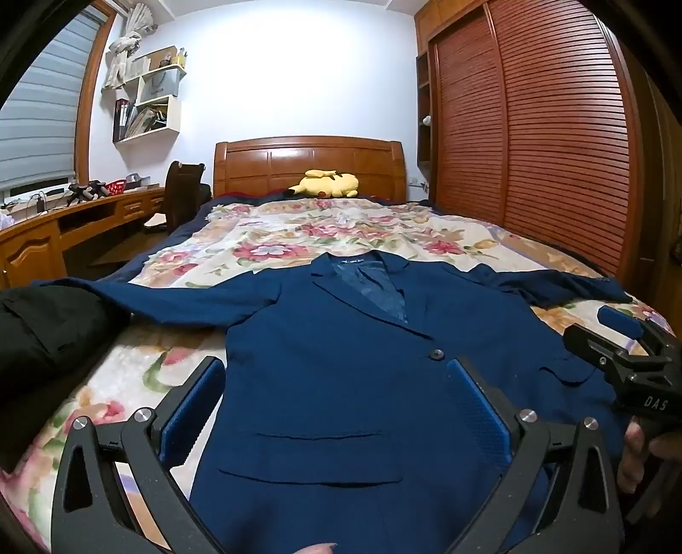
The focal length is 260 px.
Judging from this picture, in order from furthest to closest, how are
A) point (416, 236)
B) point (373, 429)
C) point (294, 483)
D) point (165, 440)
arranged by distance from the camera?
1. point (416, 236)
2. point (373, 429)
3. point (294, 483)
4. point (165, 440)

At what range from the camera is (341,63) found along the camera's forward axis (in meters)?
1.420

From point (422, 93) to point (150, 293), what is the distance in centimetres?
210.3

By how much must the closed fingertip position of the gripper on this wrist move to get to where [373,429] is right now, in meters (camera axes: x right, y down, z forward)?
(0.031, 0.073, 0.045)

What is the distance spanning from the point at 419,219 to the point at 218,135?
1.481m

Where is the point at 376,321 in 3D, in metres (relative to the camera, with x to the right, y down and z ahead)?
(0.058, 0.047, 0.344)

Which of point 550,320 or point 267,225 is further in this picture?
point 267,225

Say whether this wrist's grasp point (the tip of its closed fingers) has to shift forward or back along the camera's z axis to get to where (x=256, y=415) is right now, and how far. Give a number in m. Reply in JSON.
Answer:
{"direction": "forward", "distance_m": 0.056}

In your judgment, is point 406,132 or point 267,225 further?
point 406,132

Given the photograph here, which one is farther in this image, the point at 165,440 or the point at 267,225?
the point at 267,225

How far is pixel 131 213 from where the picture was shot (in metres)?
1.146

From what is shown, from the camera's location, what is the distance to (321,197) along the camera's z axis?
1.524 metres

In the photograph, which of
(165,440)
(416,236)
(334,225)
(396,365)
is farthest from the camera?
(334,225)

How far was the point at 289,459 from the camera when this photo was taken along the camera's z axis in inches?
5.80

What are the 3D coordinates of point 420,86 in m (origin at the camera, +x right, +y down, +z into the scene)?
(0.656, -1.509, 1.476)

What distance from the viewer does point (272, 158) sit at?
1.593 metres

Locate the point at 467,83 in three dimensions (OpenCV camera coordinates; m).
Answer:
(0.713, -1.080, 0.940)

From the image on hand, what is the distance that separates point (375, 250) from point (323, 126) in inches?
58.71

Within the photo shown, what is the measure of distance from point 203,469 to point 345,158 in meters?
1.840

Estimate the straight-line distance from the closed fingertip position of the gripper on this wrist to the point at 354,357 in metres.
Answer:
0.141

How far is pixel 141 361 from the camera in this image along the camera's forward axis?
9.69 inches

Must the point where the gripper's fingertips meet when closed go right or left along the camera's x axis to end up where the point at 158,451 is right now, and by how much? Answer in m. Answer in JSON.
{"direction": "left", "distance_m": 0.050}

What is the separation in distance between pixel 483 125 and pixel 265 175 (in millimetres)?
1354

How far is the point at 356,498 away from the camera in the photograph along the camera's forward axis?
117mm

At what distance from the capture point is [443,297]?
0.400 metres

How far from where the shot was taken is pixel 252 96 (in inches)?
56.86

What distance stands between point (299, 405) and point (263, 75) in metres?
2.060
